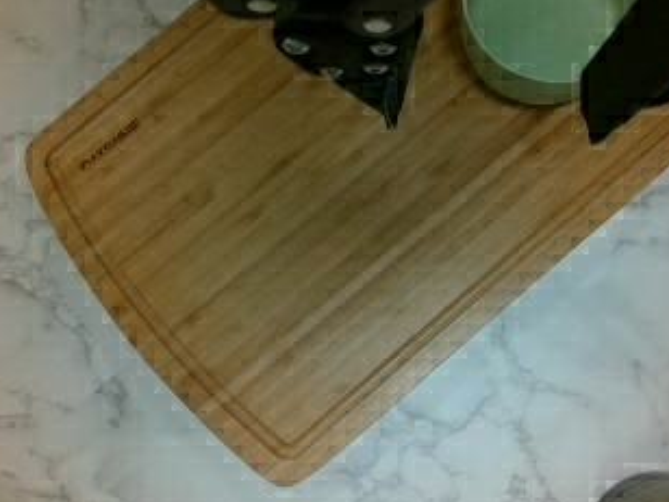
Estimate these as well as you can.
Q: How far is point <426, 413> from where the picture was taken?
A: 43 centimeters
Q: How far away does point <513, 244> sit from the point where this was shot?
A: 43 centimeters
Q: Point to a bamboo cutting board.
A: <329, 255>
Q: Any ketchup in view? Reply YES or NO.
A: NO
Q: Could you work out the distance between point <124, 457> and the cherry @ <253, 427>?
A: I don't see a cherry.
